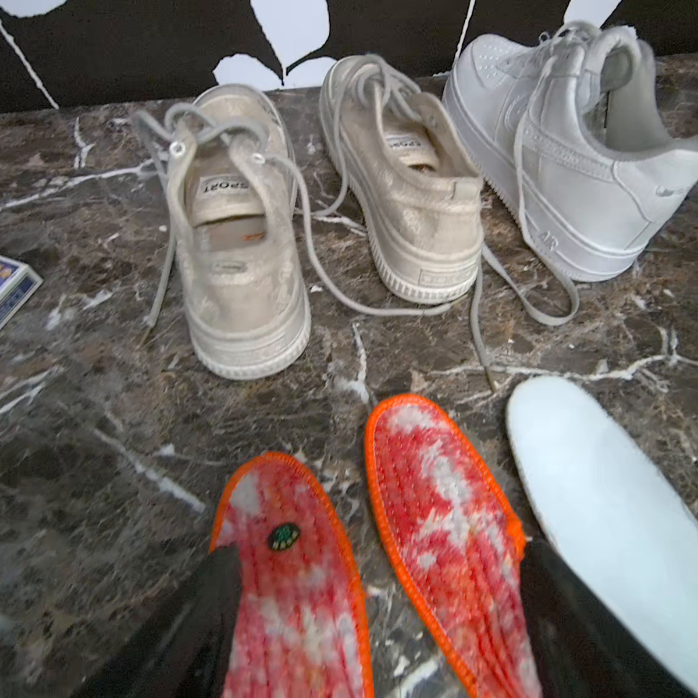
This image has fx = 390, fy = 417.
Operator: The grey tongue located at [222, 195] doesn't move. Which way, right or left, does the white shoe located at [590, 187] need to travel in the image to reach it?
Robot: left
Operator: Would moving the gripper ahead by 15 centimeters leave its fingertips short of the white shoe? Reply YES or NO.
Robot: YES
